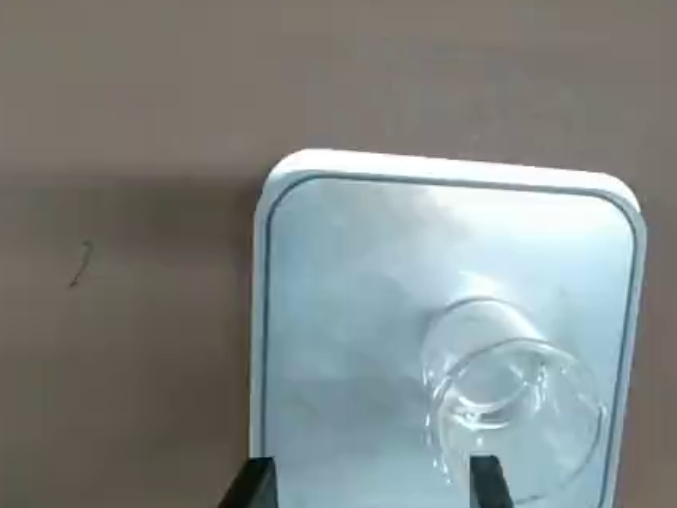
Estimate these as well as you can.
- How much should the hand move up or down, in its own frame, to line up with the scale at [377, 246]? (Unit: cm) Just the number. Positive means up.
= 5
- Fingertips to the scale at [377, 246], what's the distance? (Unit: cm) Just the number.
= 9
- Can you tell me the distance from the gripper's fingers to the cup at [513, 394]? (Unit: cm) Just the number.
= 10
